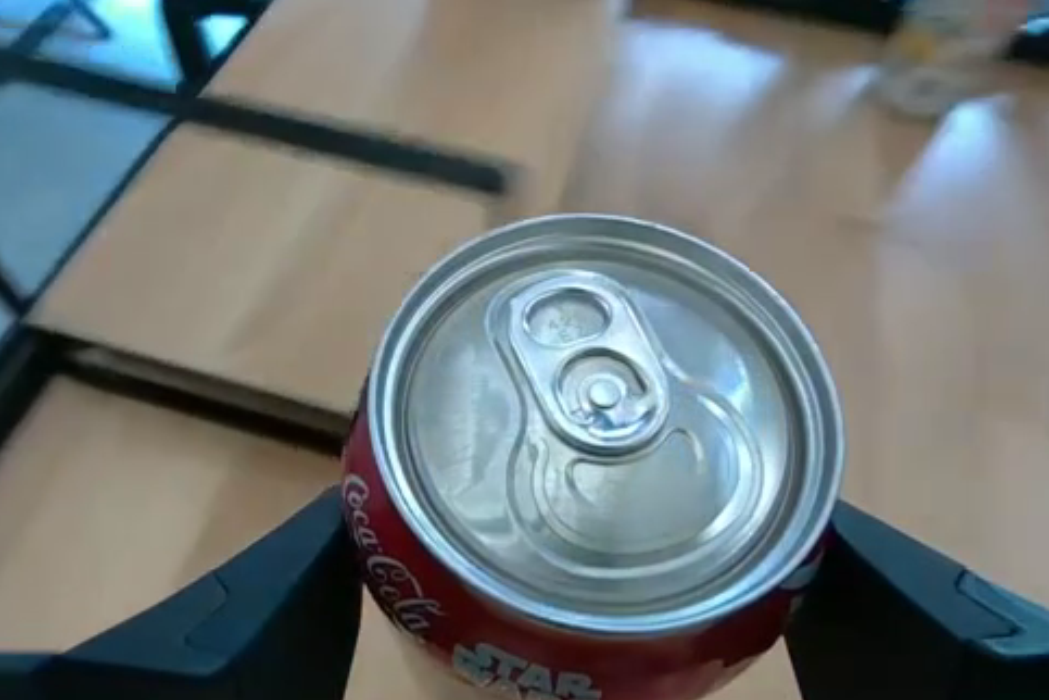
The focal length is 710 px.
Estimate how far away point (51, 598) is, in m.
0.274
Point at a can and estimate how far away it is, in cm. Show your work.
Location: (593, 457)
Edge pixels: (366, 390), (822, 542)
Size in pixels = √((822 - 366)² + (542 - 390)²) = 481 px
Physical size ≈ 5.2 cm
Depth = focal length · physical size / size in pixels = 710 · 5.2 / 481 = 7.7 cm
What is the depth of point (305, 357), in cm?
28.4
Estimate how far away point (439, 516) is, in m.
0.074
